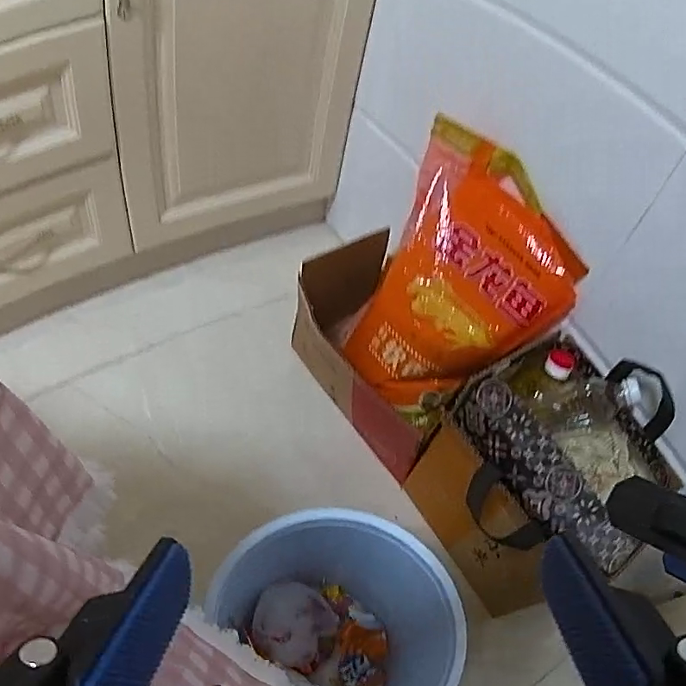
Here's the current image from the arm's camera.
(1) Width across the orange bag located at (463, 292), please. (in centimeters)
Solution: That'd be about 23.5cm.
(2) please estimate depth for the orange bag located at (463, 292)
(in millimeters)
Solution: Estimated at 670mm.
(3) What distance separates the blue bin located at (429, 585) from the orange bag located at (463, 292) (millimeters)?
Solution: Estimated: 369mm.
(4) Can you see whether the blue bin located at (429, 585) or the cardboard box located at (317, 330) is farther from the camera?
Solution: The cardboard box is more distant.
